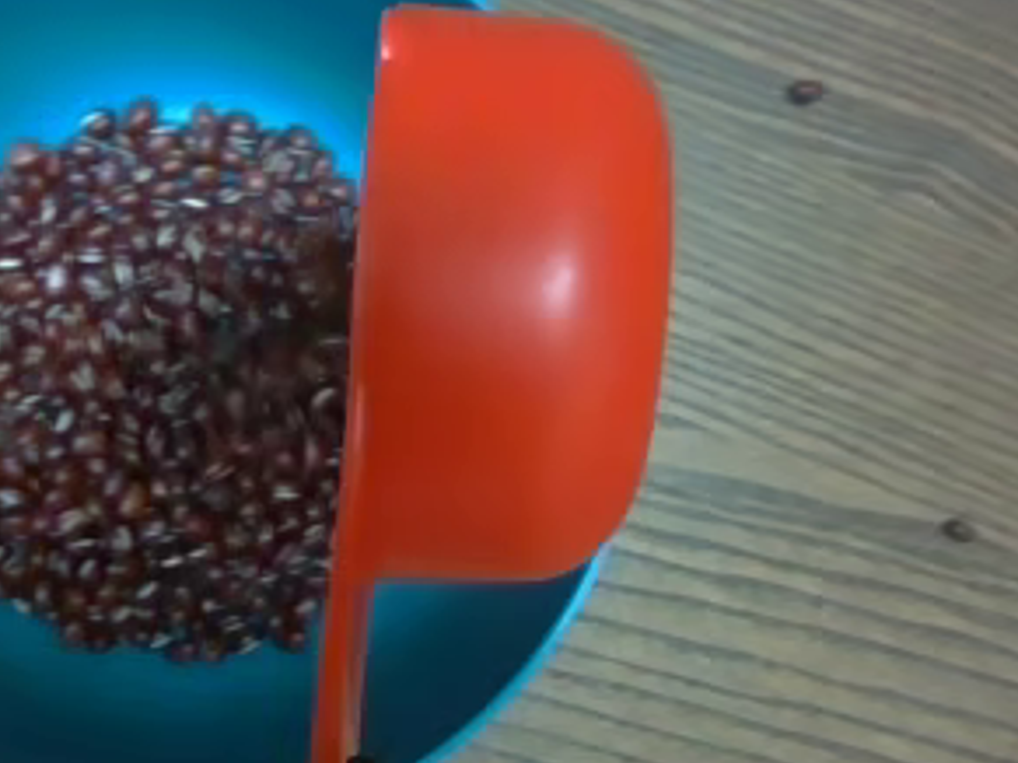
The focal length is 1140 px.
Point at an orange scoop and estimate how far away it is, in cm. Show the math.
Pixel: (509, 292)
Endpoints: (347, 431), (643, 459)
Size in the image = √((643 - 347)² + (459 - 431)²) = 297 px
Physical size ≈ 2.8 cm
Depth = focal length · physical size / size in the image = 1140 · 2.8 / 297 = 10.7 cm
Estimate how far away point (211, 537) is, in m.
0.24
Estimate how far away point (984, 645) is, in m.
0.31
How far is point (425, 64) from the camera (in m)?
0.11
